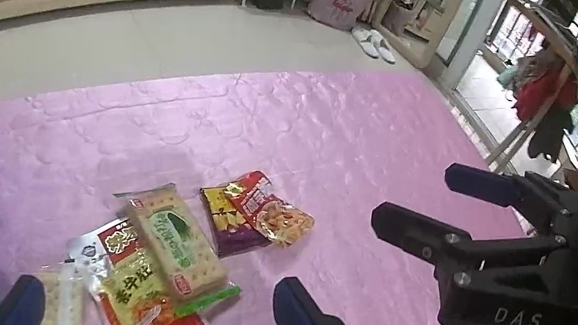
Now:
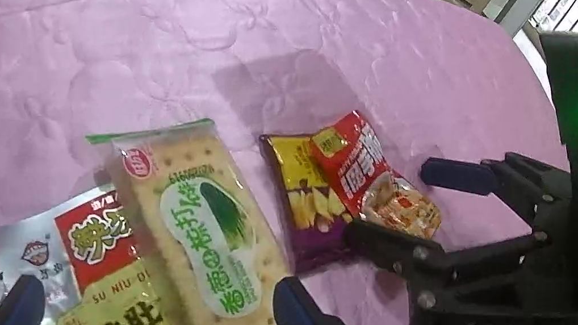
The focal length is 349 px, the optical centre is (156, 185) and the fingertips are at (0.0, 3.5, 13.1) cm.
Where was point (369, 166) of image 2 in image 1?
[261, 199]
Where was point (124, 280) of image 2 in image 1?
[134, 258]
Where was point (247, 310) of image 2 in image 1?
[192, 266]
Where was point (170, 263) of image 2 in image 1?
[155, 248]
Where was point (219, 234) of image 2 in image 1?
[177, 234]
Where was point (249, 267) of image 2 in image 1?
[192, 248]
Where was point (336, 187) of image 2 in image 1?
[240, 210]
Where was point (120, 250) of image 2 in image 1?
[131, 245]
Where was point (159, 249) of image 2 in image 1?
[149, 242]
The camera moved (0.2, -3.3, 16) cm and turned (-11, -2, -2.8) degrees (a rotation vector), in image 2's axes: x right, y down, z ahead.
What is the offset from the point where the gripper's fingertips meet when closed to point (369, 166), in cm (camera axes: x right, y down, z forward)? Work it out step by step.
Same point in image 1: (261, 199)
Lens distortion: too large to triangulate
Depth by eye ≈ 15.6 cm
Right of the camera ≈ 11.1 cm
Down from the camera ≈ -0.9 cm
From the fingertips = (right, down, depth) - fingertips = (11.1, -0.9, 15.6) - (0.0, 3.5, 13.1) = (11.1, -4.4, 2.5) cm
Between the fingers? no
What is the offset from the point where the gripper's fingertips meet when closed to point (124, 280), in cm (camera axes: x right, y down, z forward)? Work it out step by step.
Same point in image 1: (134, 258)
Lens distortion: small
Corrected for the turn = (134, 258) rotated by (11, 2, 2.8) degrees = (145, 189)
Disparity in y = 189 - 280 = -91 px
Pixels from centre = 189 - 185 = 4 px
Depth = (focal length × move down - pixels from centre × move ahead) / disparity = (349 × (-3.3) - 4 × 16) / (-91) = (-1151.7 - 64) / (-91) = -1215.7 / (-91) = 13.4 cm
Right of the camera ≈ -1.3 cm
Down from the camera ≈ 3.8 cm
From the fingertips = (right, down, depth) - fingertips = (-1.3, 3.8, 13.4) - (0.0, 3.5, 13.1) = (-1.3, 0.3, 0.3) cm
Between the fingers? yes
